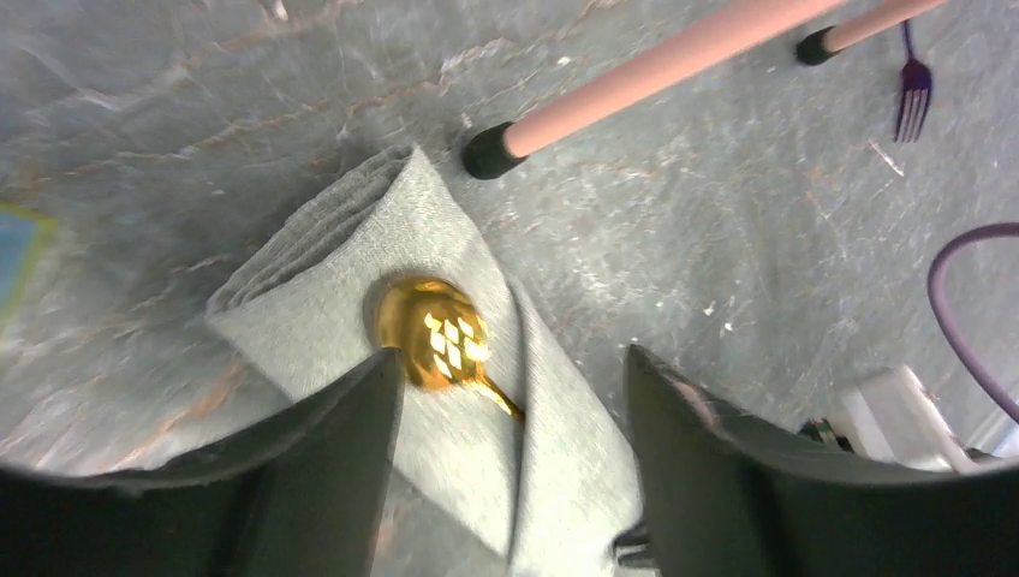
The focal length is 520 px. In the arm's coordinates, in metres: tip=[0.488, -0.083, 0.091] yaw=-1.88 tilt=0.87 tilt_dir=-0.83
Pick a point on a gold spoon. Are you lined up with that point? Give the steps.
Gold spoon: pixel (429, 323)
Where the gripper would land, going straight down: (440, 320)
Gap right in the image ≈ -0.004 m
Gap up in the image ≈ 0.000 m
Image right, in the arm's axes = (cos(yaw), sin(yaw)) = (cos(-1.88), sin(-1.88)) = (-0.304, -0.953)
Image up, in the arm's axes = (-sin(yaw), cos(yaw)) = (0.953, -0.304)
Move = gap right * image right + gap up * image up = -0.004 * (-0.304, -0.953) + 0.000 * (0.953, -0.304) = (0.001, 0.004) m
New position = tip + move = (0.488, -0.083) + (0.001, 0.004) = (0.489, -0.079) m
Length of the move = sqrt(0.001^2 + 0.004^2) = 0.004 m
Lined up (within 0.02 m)? 0.004 < 0.02, so yes
